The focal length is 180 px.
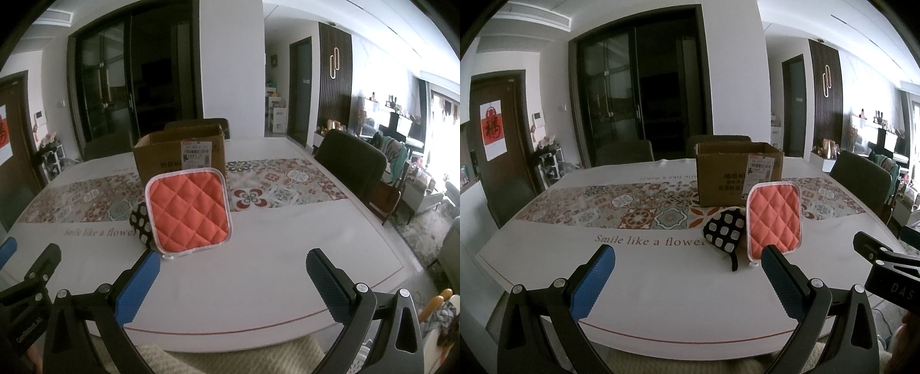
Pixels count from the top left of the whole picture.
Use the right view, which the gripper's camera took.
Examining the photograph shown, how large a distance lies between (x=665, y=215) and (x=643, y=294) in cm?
24.4

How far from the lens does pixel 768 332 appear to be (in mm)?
181

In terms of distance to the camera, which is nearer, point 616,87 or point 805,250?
point 805,250

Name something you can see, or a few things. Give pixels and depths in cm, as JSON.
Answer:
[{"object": "tiled runner", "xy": [632, 207], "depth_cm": 52.9}, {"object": "table", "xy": [660, 287], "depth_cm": 27.7}]

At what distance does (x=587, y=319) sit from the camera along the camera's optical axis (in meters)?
0.21

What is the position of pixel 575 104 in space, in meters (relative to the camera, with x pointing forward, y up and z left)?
(1.544, 1.050, 1.309)

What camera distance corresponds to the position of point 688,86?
1580 millimetres

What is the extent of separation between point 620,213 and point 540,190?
212.6 centimetres

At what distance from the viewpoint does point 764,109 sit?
147.9 centimetres

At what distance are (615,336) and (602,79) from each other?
2188 millimetres

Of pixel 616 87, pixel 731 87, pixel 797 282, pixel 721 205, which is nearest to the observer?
pixel 797 282

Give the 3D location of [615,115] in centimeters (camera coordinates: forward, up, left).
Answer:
(171.7, 90.0, 82.1)

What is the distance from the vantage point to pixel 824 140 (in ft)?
6.68

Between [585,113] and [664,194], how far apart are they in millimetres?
1854

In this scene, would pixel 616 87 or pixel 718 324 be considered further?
pixel 616 87

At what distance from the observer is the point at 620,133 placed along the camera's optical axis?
1.81 metres

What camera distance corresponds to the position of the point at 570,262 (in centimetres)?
32.4

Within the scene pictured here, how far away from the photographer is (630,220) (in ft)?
1.54
